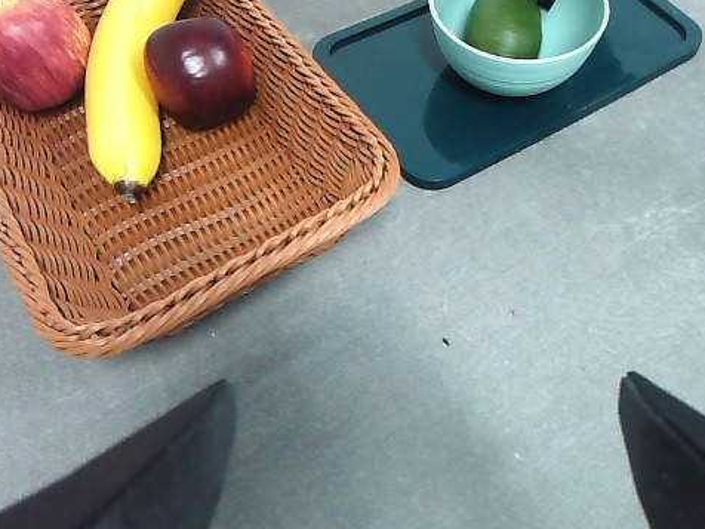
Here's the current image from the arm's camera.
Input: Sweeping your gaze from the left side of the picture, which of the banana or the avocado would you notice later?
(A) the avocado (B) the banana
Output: A
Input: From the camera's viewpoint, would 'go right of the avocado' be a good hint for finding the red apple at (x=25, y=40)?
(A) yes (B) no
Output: B
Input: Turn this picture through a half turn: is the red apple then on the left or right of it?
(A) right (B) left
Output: A
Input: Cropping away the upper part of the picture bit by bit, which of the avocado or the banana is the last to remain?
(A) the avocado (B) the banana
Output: B
